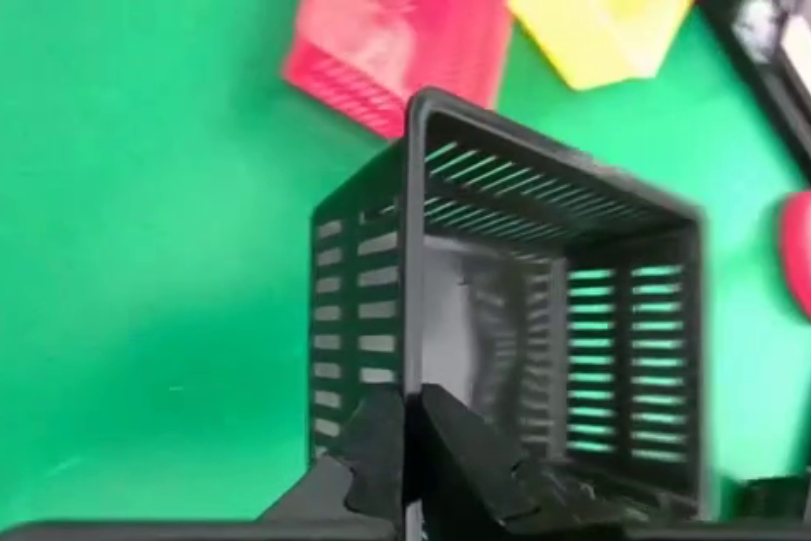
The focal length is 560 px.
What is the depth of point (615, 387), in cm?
21.5
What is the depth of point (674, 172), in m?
0.485
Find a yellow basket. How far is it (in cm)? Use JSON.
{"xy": [604, 40], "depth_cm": 38.2}
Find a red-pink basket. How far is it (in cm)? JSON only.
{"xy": [378, 48], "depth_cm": 28.5}
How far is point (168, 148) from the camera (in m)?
0.276
